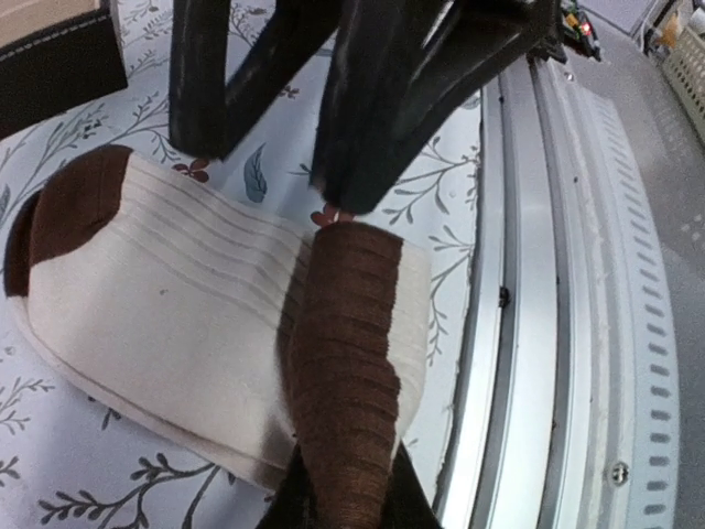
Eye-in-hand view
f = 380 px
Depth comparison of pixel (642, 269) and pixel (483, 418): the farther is pixel (642, 269).
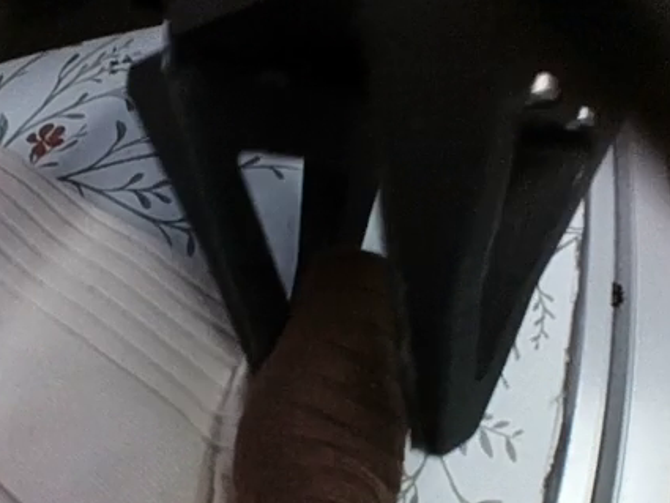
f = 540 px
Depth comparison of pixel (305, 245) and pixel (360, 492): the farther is pixel (305, 245).
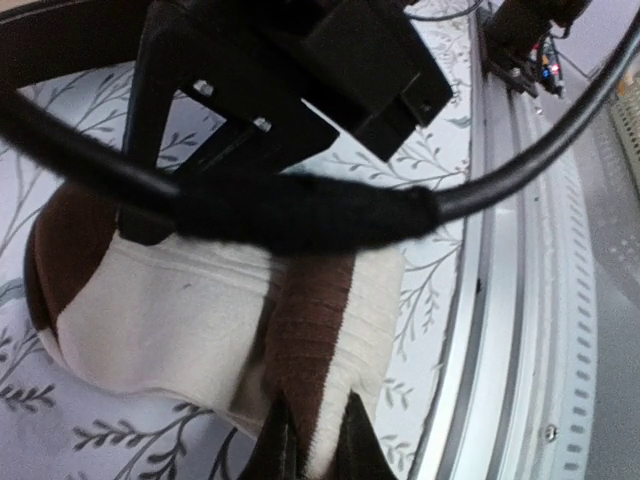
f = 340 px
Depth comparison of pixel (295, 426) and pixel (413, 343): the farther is pixel (413, 343).
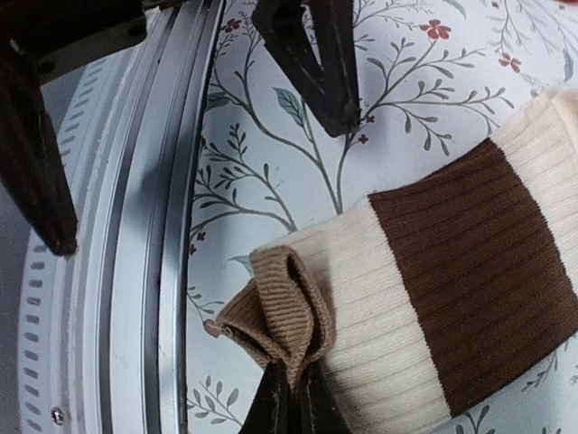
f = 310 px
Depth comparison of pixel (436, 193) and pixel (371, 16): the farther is pixel (371, 16).
